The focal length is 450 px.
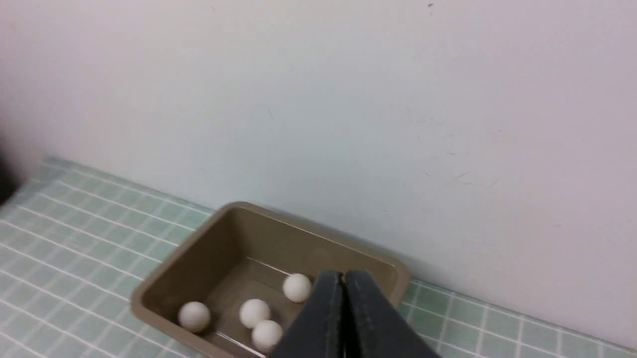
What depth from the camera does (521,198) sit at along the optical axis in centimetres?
52.2

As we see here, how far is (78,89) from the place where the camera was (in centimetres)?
76.6

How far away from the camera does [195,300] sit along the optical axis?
0.664m

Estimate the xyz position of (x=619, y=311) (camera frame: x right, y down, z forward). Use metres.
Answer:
(0.363, 0.154, 0.563)

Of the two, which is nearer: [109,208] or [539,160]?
[539,160]

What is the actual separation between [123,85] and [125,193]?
10.37 inches

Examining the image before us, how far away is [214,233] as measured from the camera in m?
0.674

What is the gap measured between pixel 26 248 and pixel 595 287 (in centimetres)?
89.4

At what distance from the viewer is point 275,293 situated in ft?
2.230

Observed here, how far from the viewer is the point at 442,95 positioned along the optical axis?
481 millimetres

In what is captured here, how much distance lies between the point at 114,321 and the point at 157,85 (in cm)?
35.4

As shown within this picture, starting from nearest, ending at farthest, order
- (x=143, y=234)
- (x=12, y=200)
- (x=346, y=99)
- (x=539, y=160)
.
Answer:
(x=539, y=160), (x=346, y=99), (x=143, y=234), (x=12, y=200)

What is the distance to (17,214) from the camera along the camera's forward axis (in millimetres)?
869

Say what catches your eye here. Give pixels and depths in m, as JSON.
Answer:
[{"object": "bin", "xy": [199, 268], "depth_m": 0.661}]

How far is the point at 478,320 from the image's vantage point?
24.51 inches

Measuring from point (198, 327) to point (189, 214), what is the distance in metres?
0.267

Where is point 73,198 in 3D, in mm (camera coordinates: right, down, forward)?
(-501, 23, 894)

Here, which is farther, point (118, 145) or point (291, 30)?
point (118, 145)
